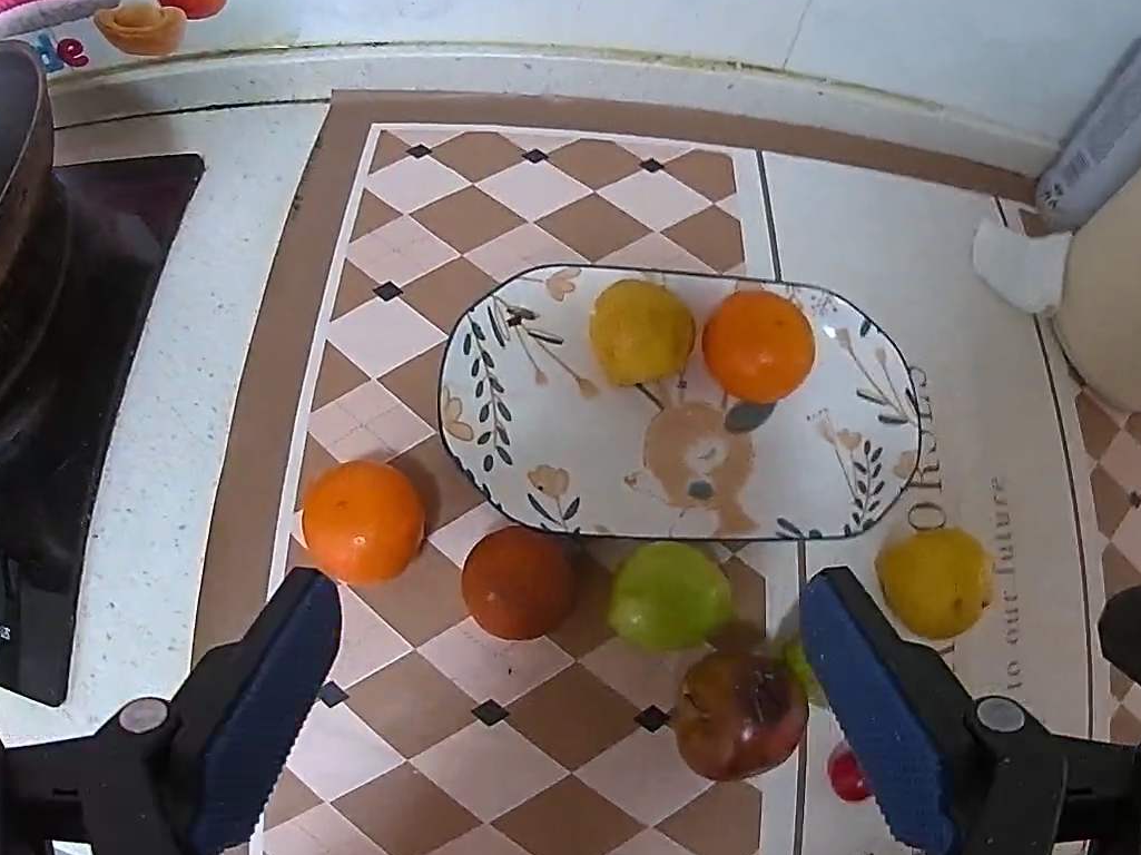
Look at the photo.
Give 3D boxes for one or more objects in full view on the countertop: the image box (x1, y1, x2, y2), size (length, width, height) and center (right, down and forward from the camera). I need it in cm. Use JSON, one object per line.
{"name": "dark red apple", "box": [672, 651, 808, 780], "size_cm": [5.8, 5.7, 6.0], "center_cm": [7.8, 14.1, 30.7]}

